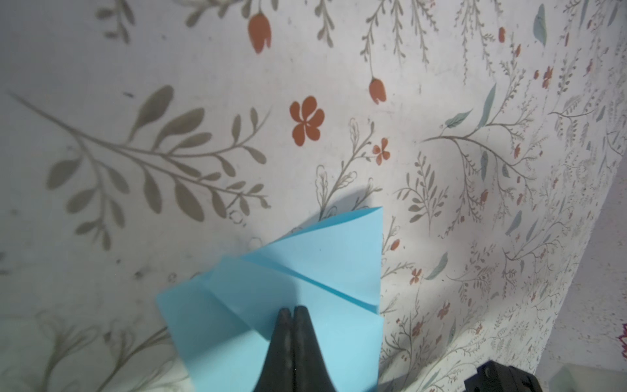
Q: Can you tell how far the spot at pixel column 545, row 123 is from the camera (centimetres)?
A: The depth is 20.1 cm.
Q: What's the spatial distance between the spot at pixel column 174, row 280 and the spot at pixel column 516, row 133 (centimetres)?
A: That's roughly 25.4 cm.
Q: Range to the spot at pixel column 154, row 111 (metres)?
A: It's 0.063 m away.
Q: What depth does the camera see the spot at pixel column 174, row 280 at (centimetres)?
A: 7.5 cm from the camera.
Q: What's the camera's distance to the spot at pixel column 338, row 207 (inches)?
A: Approximately 4.1 in.
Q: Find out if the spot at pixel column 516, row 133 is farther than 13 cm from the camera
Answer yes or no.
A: Yes
